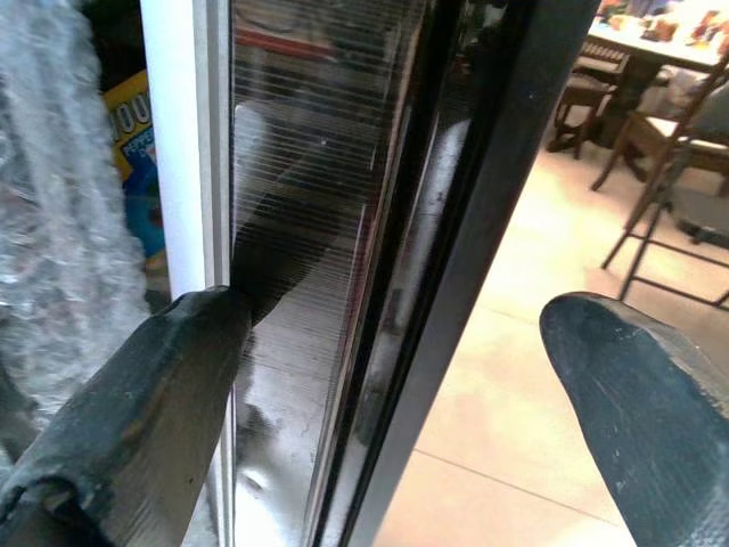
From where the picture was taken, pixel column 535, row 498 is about 882 millimeters away.
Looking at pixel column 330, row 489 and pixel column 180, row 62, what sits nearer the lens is pixel column 180, row 62.
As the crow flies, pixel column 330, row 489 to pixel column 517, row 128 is 133 millimeters.
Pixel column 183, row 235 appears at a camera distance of 95 millimeters.
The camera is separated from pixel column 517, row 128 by 77 millimeters.
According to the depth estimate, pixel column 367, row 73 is 72 millimeters from the camera.
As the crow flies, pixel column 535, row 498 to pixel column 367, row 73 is 994 millimeters.
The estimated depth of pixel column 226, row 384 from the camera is 85 millimeters.
